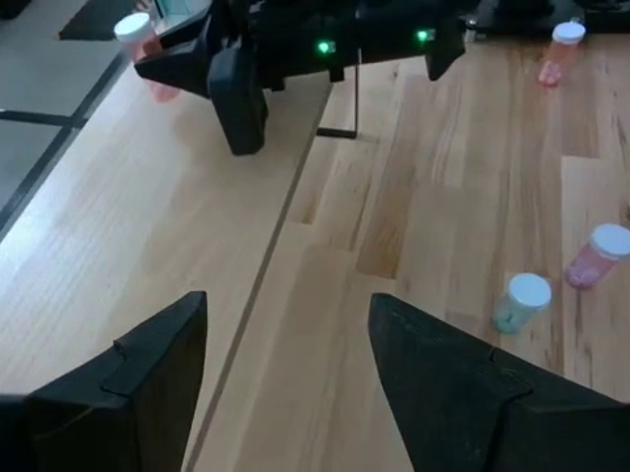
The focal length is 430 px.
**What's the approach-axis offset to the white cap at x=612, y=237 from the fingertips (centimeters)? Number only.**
18.7

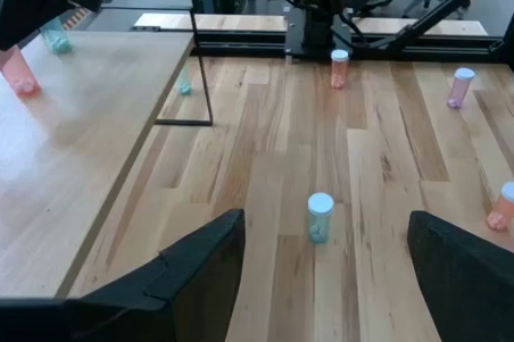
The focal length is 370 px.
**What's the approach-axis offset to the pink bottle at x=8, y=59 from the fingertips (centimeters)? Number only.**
26.3

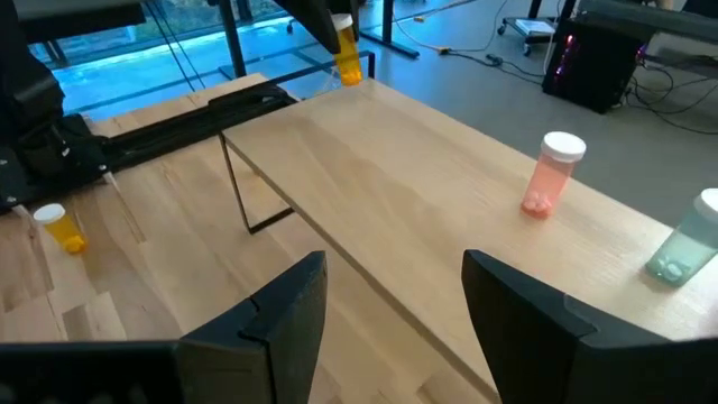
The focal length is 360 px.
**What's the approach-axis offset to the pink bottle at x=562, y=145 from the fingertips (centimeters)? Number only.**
14.2

